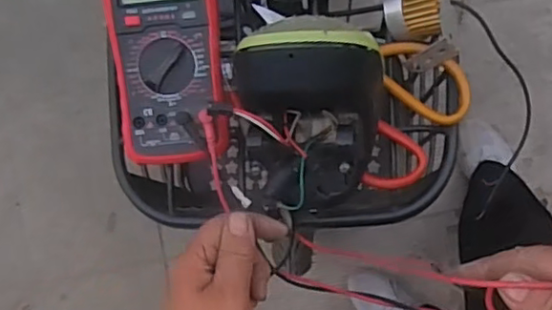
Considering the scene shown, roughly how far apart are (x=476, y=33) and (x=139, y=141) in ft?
2.935

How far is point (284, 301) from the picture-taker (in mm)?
1288

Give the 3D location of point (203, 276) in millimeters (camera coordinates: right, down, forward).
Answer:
(-45, 75, 372)

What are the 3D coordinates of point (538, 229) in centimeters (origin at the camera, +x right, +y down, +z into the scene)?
(42.3, 12.2, 97.7)

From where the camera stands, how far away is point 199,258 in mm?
378

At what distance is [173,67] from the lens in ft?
1.677

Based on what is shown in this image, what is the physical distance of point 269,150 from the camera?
1.639 feet

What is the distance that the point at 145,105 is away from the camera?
512 mm

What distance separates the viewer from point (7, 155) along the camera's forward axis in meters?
1.435

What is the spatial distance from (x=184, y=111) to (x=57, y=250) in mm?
1004

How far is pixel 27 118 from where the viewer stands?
1.442 metres

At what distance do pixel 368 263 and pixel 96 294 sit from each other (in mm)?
620

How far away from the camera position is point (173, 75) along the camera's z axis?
0.511m

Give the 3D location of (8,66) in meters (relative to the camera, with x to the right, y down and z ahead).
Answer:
(-0.620, -0.201, 1.455)

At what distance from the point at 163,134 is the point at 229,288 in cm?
18.7

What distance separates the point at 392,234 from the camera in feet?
4.020
